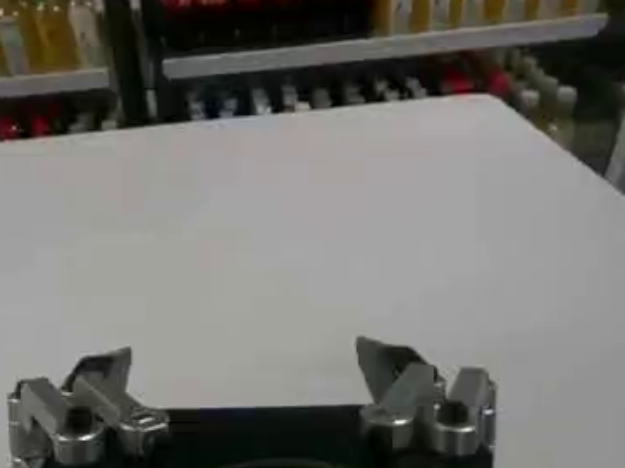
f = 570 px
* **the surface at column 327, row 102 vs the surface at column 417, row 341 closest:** surface at column 417, row 341
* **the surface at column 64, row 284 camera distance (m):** 0.412
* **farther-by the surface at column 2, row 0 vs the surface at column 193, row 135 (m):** 0.378
